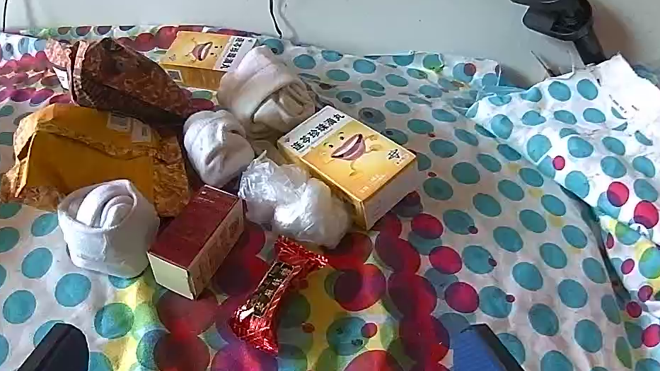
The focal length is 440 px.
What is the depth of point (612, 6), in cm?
33.8
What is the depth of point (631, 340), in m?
0.215
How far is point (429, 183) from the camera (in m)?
0.316
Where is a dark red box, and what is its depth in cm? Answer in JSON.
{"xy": [199, 240], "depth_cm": 23.6}
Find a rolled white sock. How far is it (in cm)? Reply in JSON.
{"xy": [107, 225], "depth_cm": 22.3}
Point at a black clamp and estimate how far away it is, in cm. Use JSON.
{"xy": [552, 4], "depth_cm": 29.9}
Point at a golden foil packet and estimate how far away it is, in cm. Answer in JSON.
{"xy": [93, 154], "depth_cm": 28.6}
